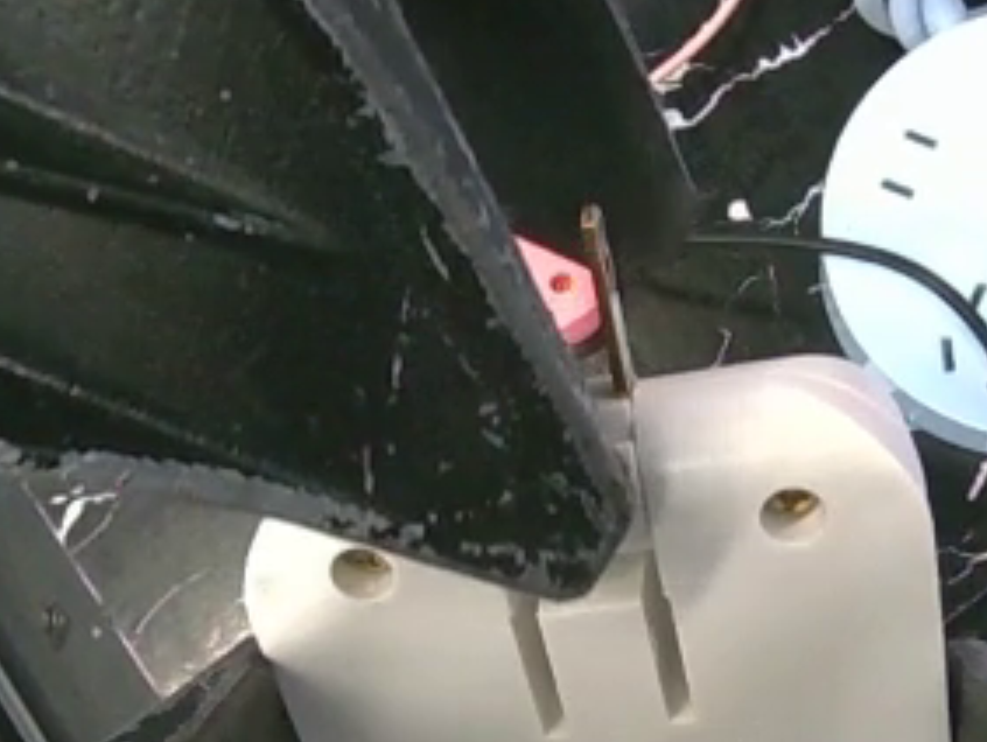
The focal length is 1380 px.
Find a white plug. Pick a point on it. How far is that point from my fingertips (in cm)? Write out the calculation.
Where the fingertips would meet: pixel (623, 666), depth ≈ 14.9 cm
White plug: pixel (722, 719), depth ≈ 13.4 cm
Forward = object depth − fingertip depth = 13.4 − 14.9 = -1.5 cm
Right of the fingertips ≈ 1.0 cm
Down from the fingertips ≈ 0.3 cm
Total distance = √(forward² + right² + down²) = √((-1.5)² + 1.0² + 0.3²) = 1.8 cm
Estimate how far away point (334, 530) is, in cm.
10.9
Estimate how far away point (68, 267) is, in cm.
9.4
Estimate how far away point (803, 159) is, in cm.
35.0
